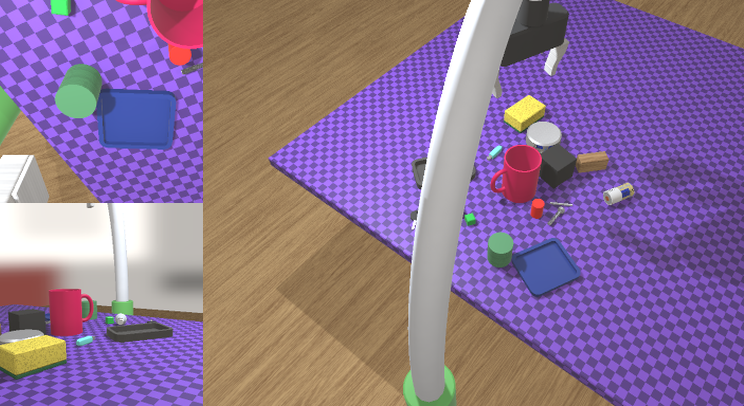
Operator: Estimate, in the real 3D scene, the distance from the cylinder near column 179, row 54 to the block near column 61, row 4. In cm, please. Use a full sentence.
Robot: distance from the cylinder near column 179, row 54 to the block near column 61, row 4 is roughly 14.7 centimeters
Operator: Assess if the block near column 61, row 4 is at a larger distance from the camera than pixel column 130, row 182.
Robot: no
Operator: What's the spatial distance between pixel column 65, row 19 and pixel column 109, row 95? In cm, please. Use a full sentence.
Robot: Going straight from pixel column 65, row 19 to pixel column 109, row 95 covers 11.5 centimeters.
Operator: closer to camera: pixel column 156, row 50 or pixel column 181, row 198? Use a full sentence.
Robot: Weighing pixel column 156, row 50 against pixel column 181, row 198 for camera distance, the nearer is pixel column 156, row 50.
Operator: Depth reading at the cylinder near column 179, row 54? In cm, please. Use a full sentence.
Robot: The z-distance from the camera to the cylinder near column 179, row 54 is 36.6 centimeters.
